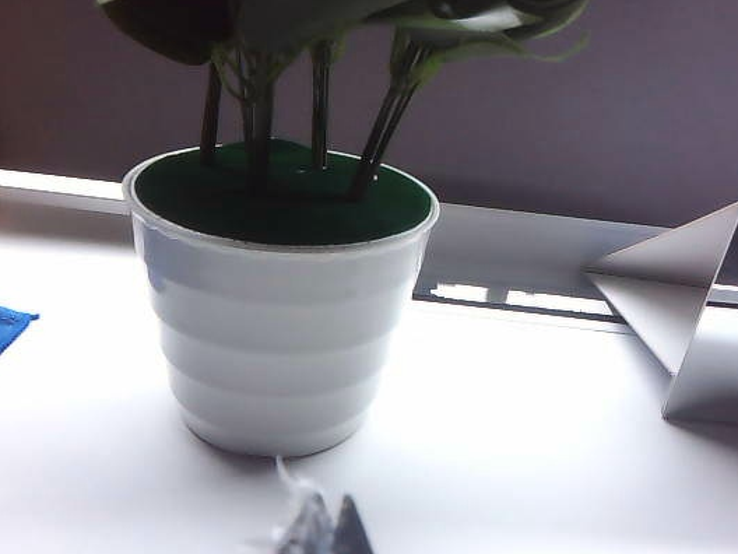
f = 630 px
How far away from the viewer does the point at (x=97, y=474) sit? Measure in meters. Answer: 0.324 m
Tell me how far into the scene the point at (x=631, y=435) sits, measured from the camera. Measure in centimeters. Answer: 38.6 cm
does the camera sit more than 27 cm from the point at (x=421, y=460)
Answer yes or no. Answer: yes
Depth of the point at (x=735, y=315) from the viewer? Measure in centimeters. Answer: 34.8 cm
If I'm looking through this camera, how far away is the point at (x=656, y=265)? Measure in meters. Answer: 0.535 m
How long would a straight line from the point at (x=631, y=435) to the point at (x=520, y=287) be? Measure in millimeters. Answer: 196 mm
